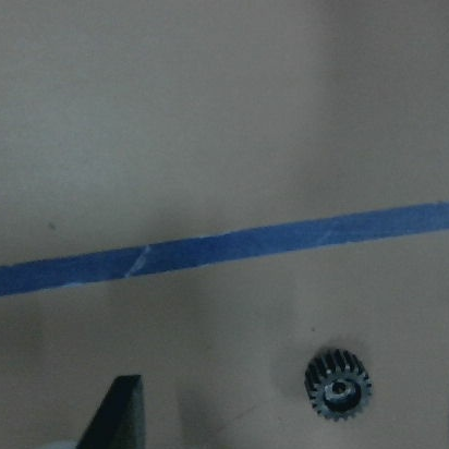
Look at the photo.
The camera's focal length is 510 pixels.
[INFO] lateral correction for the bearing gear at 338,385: right
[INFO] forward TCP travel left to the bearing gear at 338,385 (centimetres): 1.8
